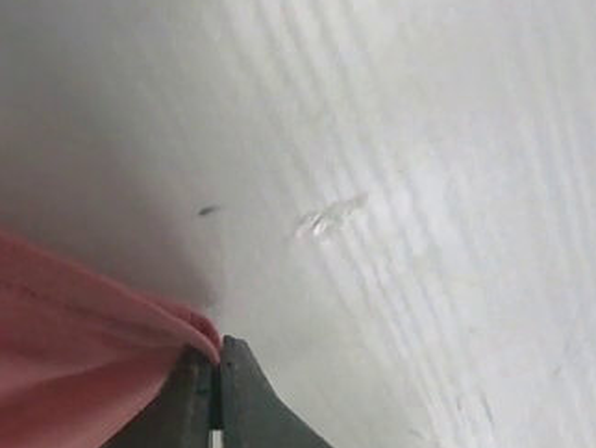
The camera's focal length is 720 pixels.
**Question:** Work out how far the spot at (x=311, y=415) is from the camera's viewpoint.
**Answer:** It's 18.2 cm away.

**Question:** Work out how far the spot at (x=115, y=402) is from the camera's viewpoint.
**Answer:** It's 14.5 cm away.

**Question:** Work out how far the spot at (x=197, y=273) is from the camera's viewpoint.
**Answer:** It's 14.6 cm away.

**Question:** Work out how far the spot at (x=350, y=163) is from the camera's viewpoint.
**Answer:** It's 14.1 cm away.

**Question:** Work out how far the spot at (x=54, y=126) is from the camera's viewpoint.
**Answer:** It's 12.1 cm away.

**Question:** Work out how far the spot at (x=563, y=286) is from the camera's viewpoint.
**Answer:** It's 17.6 cm away.

